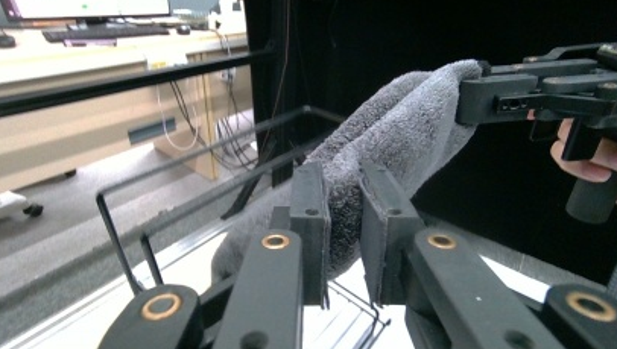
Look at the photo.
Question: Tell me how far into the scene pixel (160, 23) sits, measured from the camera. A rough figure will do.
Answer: 1.53 m

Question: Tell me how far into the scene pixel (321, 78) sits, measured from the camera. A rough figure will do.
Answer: 1.49 m

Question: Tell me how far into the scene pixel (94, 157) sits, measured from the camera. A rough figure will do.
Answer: 1.29 m

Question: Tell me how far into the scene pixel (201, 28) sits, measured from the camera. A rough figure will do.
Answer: 1.54 m

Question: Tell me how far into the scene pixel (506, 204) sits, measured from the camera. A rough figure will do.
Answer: 1.15 m

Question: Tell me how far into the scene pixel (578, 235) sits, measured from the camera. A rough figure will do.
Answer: 1.03 m

